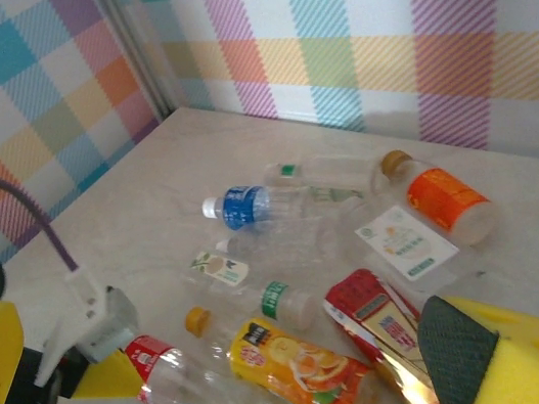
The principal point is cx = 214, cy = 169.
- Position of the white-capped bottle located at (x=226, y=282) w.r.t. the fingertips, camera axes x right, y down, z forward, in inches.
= (0.5, 3.7, 14.4)
